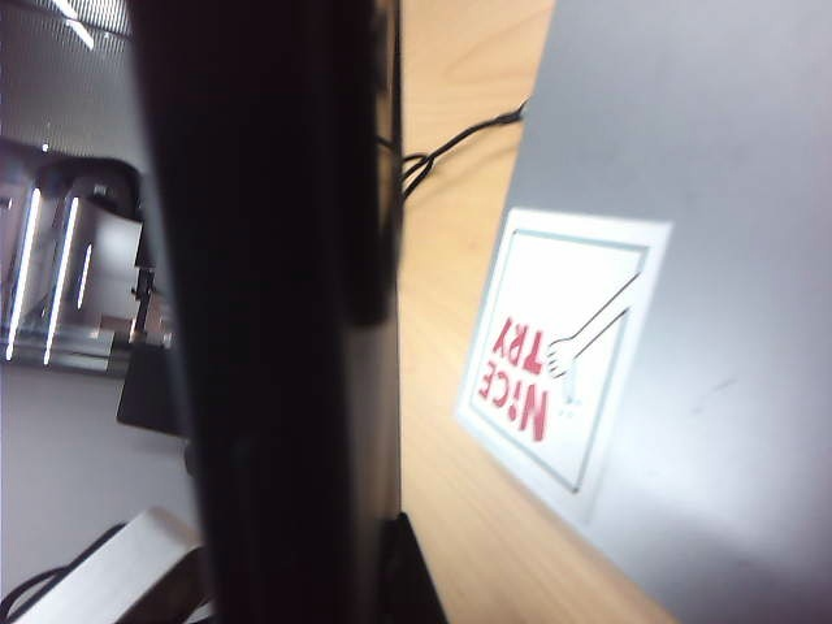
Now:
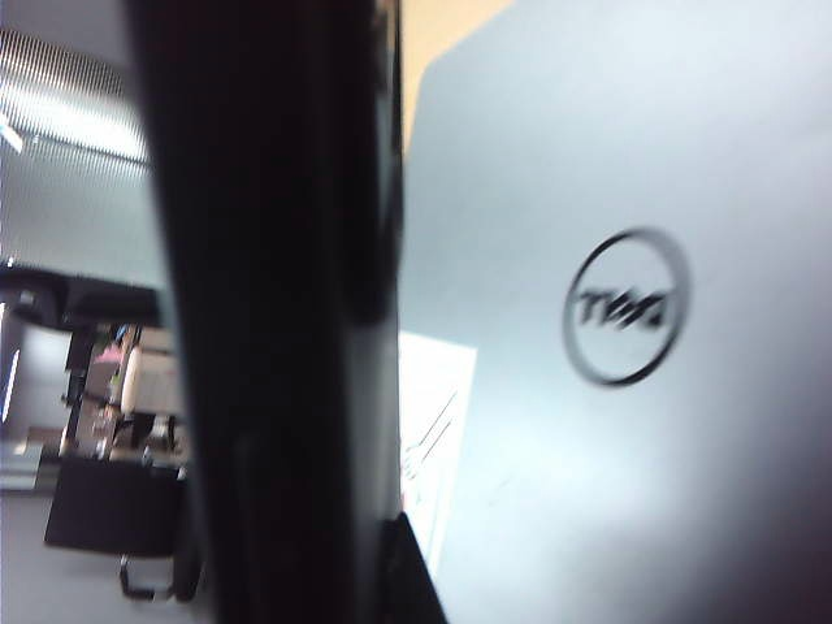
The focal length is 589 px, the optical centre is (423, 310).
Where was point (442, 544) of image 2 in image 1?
[604, 454]
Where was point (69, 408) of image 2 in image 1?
[138, 301]
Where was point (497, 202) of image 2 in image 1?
[725, 27]
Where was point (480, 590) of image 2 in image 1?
[666, 512]
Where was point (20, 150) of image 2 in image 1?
[91, 46]
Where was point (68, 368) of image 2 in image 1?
[137, 264]
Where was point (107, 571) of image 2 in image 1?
[171, 449]
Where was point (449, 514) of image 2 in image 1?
[616, 420]
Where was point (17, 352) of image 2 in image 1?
[90, 247]
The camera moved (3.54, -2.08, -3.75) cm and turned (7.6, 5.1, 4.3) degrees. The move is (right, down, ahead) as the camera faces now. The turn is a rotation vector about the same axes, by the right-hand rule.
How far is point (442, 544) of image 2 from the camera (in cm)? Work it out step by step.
In image 1: (604, 454)
Lens distortion: small
With the camera's turn undone = (604, 454) rotated by (-7.6, -5.1, -4.3) degrees = (567, 523)
Disparity in x = 567 - 442 = 125 px
Pixels from centre = 567 - 423 = 144 px
Depth = (focal length * move right - pixels from centre * move ahead) / disparity = (589 * 3.54 - 144 * (-3.75)) / 125 = (2085.06 - (-540)) / 125 = 2625.06 / 125 = 21.0 cm
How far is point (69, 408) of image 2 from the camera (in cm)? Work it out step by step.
In image 1: (138, 301)
Lens distortion: small
With the camera's turn undone = (138, 301) rotated by (-7.6, -5.1, -4.3) degrees = (70, 406)
Disparity in y = 406 - 408 = -2 px, too small to triangulate
Estimated depth ~ 454.7 cm
